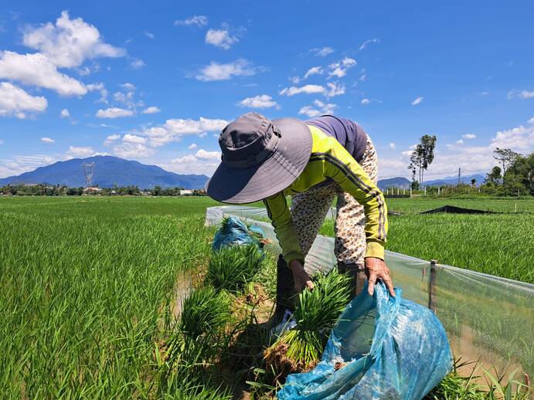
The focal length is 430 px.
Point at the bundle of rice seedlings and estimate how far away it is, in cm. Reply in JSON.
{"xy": [310, 324], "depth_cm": 158.7}
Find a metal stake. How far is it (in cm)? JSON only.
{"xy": [432, 286], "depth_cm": 199.4}
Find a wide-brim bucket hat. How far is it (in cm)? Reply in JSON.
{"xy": [259, 157], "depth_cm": 137.1}
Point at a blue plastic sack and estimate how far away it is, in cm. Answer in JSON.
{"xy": [372, 361], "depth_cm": 133.5}
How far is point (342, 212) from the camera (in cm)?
182.9
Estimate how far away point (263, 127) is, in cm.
134.5
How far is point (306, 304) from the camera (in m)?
1.595
